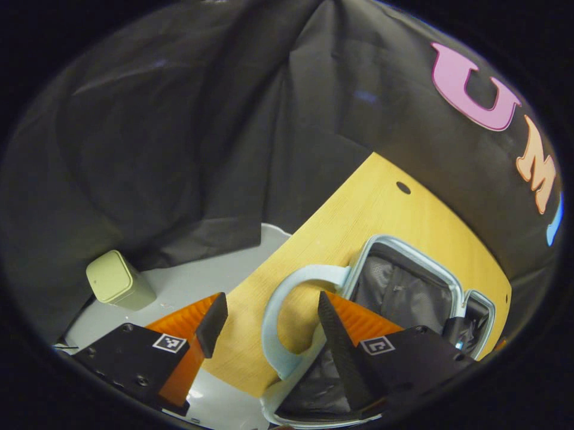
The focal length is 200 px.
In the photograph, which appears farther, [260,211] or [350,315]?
[260,211]

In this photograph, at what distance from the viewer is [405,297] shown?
20.9 cm

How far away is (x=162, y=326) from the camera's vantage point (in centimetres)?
7.1

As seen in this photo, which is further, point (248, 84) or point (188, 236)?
point (188, 236)

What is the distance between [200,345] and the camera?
2.75 inches

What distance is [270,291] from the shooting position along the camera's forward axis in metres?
0.207

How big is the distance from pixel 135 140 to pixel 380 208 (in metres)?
0.577

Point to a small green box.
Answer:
(116, 286)

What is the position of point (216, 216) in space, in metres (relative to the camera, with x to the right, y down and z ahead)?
(-0.295, 0.006, 0.759)

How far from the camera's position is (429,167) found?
1.579 ft

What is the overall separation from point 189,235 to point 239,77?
698 millimetres

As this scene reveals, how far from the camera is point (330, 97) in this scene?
0.511 m

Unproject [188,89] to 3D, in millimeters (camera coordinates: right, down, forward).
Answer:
(-219, -330, 304)

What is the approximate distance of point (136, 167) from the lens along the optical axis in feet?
1.145

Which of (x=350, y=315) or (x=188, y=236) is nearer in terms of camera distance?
(x=350, y=315)

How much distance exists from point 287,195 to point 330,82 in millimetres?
584

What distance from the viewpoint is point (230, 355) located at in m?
0.141

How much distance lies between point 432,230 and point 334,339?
18.19 inches
